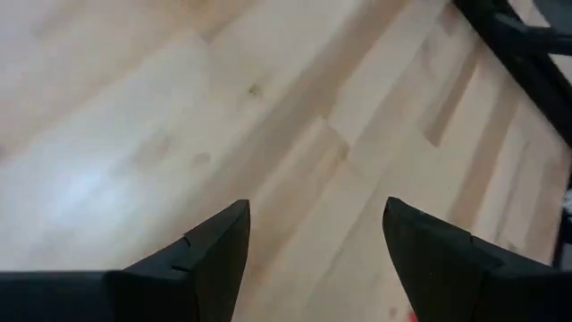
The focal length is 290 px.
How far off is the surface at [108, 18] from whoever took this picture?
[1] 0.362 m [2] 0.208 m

[2] 0.208 m

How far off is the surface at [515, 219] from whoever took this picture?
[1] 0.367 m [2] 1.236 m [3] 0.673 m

[1] 0.367 m

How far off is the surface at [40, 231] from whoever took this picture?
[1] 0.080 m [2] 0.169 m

[2] 0.169 m

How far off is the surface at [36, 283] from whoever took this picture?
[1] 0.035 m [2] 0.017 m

[1] 0.035 m

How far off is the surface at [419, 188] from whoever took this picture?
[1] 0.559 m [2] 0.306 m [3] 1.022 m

[2] 0.306 m

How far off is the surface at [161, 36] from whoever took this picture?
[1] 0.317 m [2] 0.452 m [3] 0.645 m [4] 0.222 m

[4] 0.222 m

